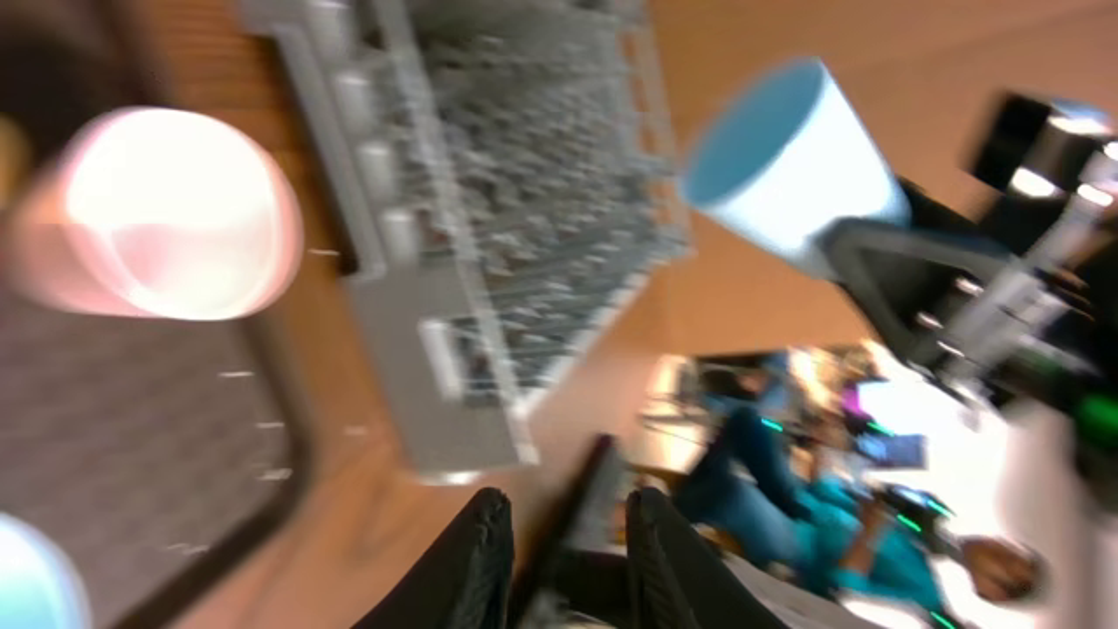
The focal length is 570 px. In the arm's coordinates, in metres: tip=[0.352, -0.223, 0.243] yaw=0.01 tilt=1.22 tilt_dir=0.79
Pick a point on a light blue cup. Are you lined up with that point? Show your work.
Light blue cup: pixel (786, 172)
Where the gripper would land if it went straight down: left of the picture
Gap right in the picture: about 0.120 m
Gap up in the picture: about 0.118 m
Picture right, in the arm's axes = (cos(yaw), sin(yaw)) = (cos(0.01), sin(0.01)) = (1.000, 0.010)
Picture up, in the arm's axes = (-sin(yaw), cos(yaw)) = (-0.010, 1.000)
Move = gap right * picture right + gap up * picture up = 0.120 * (1.000, 0.010) + 0.118 * (-0.010, 1.000) = (0.119, 0.119) m
New position = tip + move = (0.352, -0.223) + (0.119, 0.119) = (0.471, -0.104) m
Length of the move = sqrt(0.119^2 + 0.119^2) = 0.168 m
Lined up (within 0.02 m)? 0.168 >= 0.02, so no
